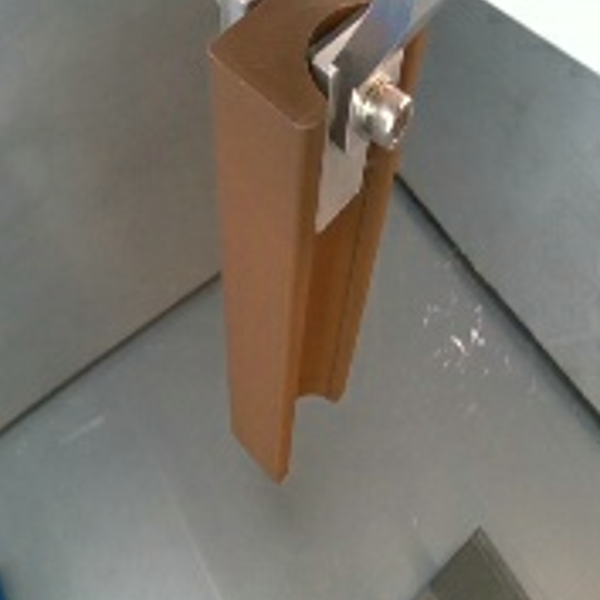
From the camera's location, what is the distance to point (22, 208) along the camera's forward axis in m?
0.313

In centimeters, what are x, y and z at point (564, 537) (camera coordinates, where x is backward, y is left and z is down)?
(-34.1, -16.2, 10.9)

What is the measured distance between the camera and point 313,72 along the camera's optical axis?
0.128 meters

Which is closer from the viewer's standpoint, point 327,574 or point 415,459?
point 327,574

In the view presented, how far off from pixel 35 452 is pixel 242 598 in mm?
148

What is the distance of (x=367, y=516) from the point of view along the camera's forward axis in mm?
335

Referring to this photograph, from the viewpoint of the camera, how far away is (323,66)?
0.416 ft

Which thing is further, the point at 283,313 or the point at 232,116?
the point at 283,313

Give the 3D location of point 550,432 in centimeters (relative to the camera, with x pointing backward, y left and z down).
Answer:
(-36.9, -16.7, 6.6)

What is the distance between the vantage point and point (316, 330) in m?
0.219

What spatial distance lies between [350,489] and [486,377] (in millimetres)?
116

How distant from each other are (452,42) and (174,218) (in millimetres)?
240

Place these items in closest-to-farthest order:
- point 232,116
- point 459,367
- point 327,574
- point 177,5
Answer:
point 232,116 < point 327,574 < point 177,5 < point 459,367

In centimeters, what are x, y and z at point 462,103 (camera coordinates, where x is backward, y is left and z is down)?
(-41.4, -12.5, -11.4)

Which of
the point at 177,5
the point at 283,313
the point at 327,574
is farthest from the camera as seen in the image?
the point at 177,5

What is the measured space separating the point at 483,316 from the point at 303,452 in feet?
0.513

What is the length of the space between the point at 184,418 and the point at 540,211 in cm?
26.9

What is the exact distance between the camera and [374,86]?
0.123m

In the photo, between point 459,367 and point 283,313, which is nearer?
point 283,313

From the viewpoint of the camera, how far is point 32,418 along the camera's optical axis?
0.339 m

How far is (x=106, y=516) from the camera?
32.0 centimetres

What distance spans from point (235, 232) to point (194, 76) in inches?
8.90

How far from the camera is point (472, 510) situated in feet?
1.126
